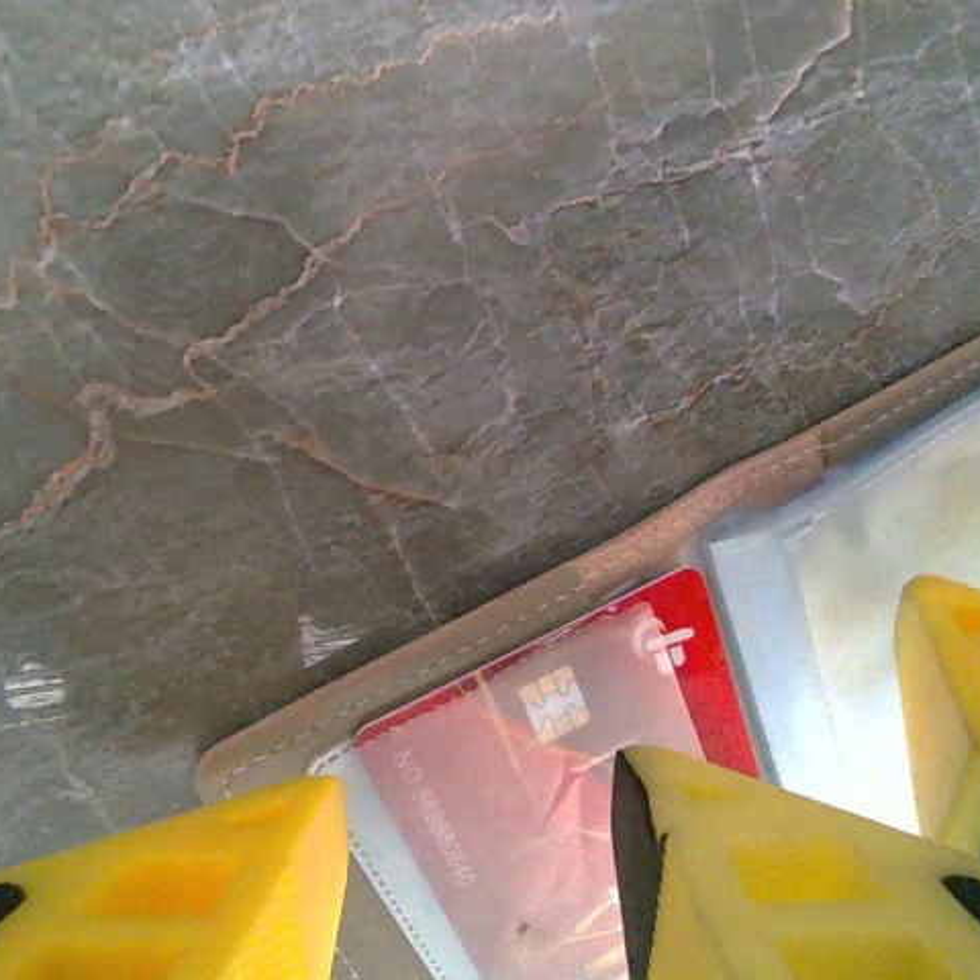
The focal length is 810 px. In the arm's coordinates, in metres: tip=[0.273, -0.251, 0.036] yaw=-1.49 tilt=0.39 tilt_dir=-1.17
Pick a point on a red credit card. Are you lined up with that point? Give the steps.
Red credit card: pixel (488, 770)
Going straight down, the gripper lands at: (430, 705)
Gap right in the picture ~ 0.008 m
Gap up in the picture ~ -0.013 m
Picture right, in the arm's axes = (cos(yaw), sin(yaw)) = (cos(-1.49), sin(-1.49)) = (0.081, -0.997)
Picture up, in the arm's axes = (-sin(yaw), cos(yaw)) = (0.997, 0.081)
Move = gap right * picture right + gap up * picture up = 0.008 * (0.081, -0.997) + (-0.013) * (0.997, 0.081) = (-0.012, -0.009) m
New position = tip + move = (0.273, -0.251) + (-0.012, -0.009) = (0.261, -0.260) m
Distance to move = sqrt((-0.012)**2 + (-0.009)**2) = 0.015 m
Lined up (within 0.02 m)? 0.015 < 0.02, so yes
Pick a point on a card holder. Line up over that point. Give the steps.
Card holder: pixel (303, 733)
Going straight down, the gripper lands at: (430, 705)
Gap right in the picture ~ -0.017 m
Gap up in the picture ~ -0.004 m
Picture right, in the arm's axes = (cos(yaw), sin(yaw)) = (cos(-1.49), sin(-1.49)) = (0.081, -0.997)
Picture up, in the arm's axes = (-sin(yaw), cos(yaw)) = (0.997, 0.081)
Move = gap right * picture right + gap up * picture up = -0.017 * (0.081, -0.997) + (-0.004) * (0.997, 0.081) = (-0.005, 0.017) m
New position = tip + move = (0.273, -0.251) + (-0.005, 0.017) = (0.268, -0.234) m
Distance to move = sqrt((-0.005)**2 + 0.017**2) = 0.018 m
Lined up before the move (within 0.02 m)? 0.018 < 0.02, so yes
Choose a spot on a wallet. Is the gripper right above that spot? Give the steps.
Wallet: pixel (801, 535)
Going straight down, the gripper lands at: (430, 705)
Gap right in the picture ~ 0.059 m
Gap up in the picture ~ 0.016 m
Picture right, in the arm's axes = (cos(yaw), sin(yaw)) = (cos(-1.49), sin(-1.49)) = (0.081, -0.997)
Picture up, in the arm's axes = (-sin(yaw), cos(yaw)) = (0.997, 0.081)
Move = gap right * picture right + gap up * picture up = 0.059 * (0.081, -0.997) + 0.016 * (0.997, 0.081) = (0.021, -0.058) m
New position = tip + move = (0.273, -0.251) + (0.021, -0.058) = (0.294, -0.309) m
Distance to move = sqrt(0.021**2 + (-0.058)**2) = 0.062 m
Lined up (within 0.02 m)? 0.062 >= 0.02, so no
